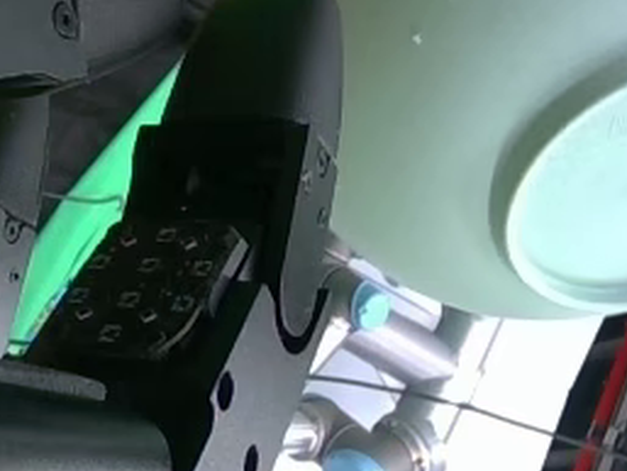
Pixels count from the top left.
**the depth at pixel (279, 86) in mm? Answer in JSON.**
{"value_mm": 154}

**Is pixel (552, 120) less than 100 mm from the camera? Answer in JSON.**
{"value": false}

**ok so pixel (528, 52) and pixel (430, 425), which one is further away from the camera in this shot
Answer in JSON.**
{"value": "pixel (430, 425)"}

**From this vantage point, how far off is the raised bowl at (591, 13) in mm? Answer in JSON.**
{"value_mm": 229}

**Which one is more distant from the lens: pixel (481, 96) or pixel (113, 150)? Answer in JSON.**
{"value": "pixel (113, 150)"}

